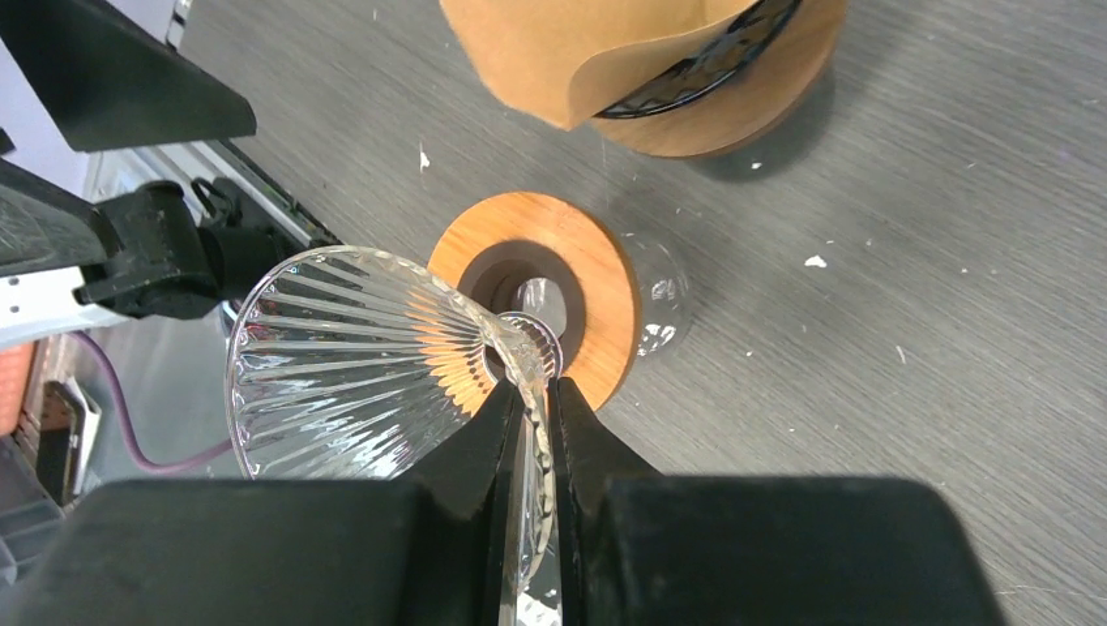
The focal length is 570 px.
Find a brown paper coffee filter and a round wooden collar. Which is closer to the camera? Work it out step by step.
Brown paper coffee filter: at (563, 52), depth: about 16.4 cm
Round wooden collar: at (524, 238), depth: about 22.7 cm
Depths: 16.4 < 22.7
Closer to the camera: brown paper coffee filter
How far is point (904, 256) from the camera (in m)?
0.290
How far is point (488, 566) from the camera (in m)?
0.068
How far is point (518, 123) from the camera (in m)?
0.384
